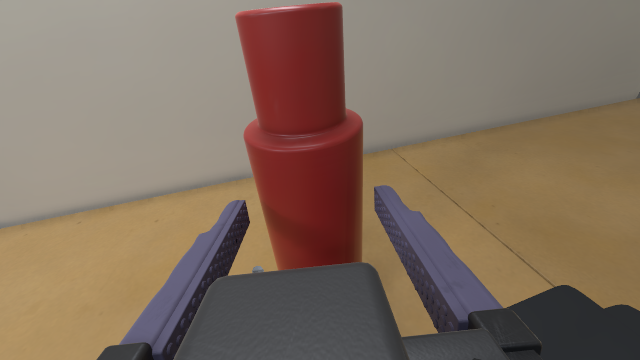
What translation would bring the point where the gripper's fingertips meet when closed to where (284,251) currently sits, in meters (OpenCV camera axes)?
(-0.019, 0.035, 0.018)

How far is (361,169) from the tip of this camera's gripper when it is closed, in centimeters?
4.0

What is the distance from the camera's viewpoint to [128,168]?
1.438 feet

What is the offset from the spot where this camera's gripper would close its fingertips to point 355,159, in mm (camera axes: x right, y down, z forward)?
(27, -28, -12)

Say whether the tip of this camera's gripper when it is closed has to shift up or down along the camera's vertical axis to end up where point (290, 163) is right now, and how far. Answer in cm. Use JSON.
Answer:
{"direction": "up", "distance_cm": 2.5}

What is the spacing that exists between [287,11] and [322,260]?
14.6 cm

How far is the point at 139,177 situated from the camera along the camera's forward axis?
45.1cm

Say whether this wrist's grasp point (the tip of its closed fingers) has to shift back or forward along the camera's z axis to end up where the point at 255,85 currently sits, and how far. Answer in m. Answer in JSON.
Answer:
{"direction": "back", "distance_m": 0.031}

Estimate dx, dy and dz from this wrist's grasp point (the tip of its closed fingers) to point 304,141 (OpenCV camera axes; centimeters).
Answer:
(-0.3, -3.6, -2.9)

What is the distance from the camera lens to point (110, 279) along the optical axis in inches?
12.48

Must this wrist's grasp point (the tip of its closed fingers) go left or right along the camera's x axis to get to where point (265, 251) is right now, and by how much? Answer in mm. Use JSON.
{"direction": "left", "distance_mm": 64}

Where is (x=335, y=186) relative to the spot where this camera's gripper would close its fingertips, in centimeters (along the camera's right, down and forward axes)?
(1.5, -1.2, -1.5)

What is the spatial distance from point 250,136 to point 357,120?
6.5 centimetres

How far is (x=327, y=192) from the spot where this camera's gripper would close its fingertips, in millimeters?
20

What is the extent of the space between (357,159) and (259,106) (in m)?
0.064

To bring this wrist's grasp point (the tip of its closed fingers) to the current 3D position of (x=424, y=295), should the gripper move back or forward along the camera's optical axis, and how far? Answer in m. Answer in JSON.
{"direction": "back", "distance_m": 0.074}

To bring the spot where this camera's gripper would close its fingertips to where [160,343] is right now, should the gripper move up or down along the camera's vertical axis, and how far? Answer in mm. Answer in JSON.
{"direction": "down", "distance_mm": 30}

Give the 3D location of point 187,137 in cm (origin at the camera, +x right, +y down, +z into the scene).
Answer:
(-22.2, -7.1, 43.8)

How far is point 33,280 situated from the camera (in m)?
0.326

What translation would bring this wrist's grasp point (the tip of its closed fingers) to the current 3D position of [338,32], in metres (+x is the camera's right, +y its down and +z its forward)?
(0.015, -0.088, -0.040)
